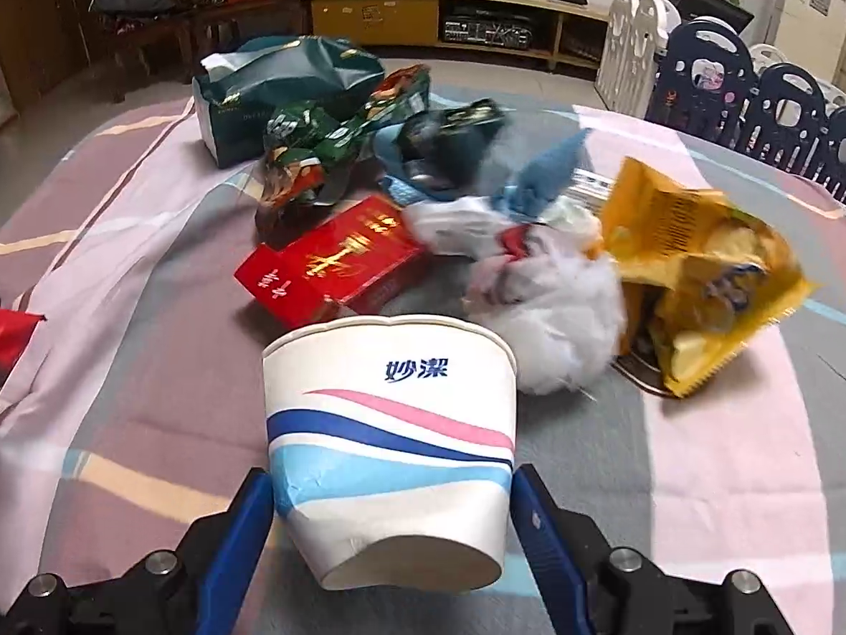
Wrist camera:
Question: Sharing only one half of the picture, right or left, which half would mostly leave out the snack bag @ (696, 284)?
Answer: left

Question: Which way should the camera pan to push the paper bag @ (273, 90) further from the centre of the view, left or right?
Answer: right

